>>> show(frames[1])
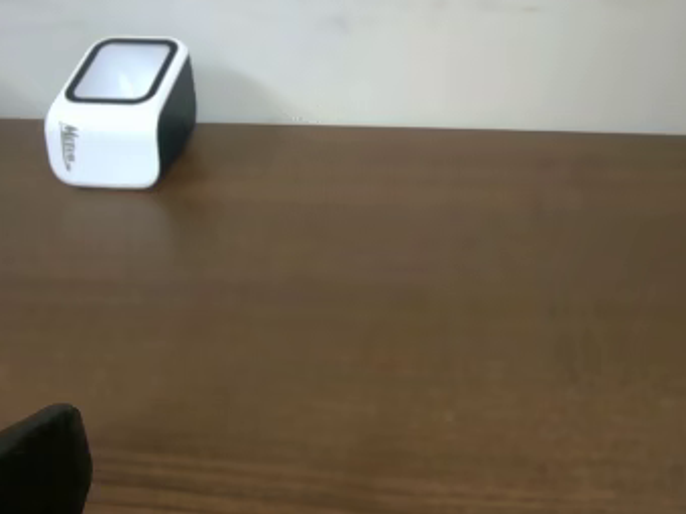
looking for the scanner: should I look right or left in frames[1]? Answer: left
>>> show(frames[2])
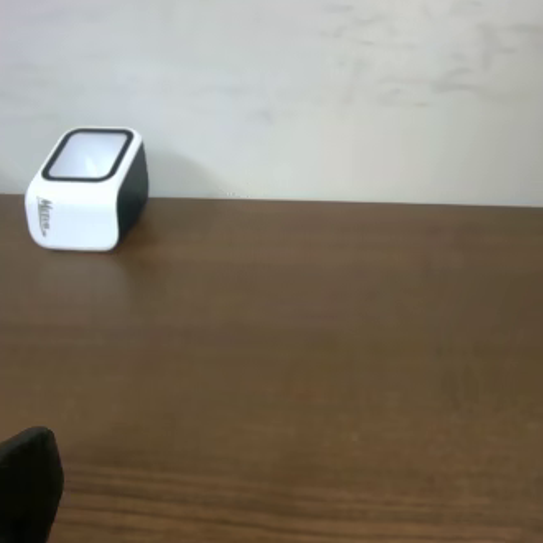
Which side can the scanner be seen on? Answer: left
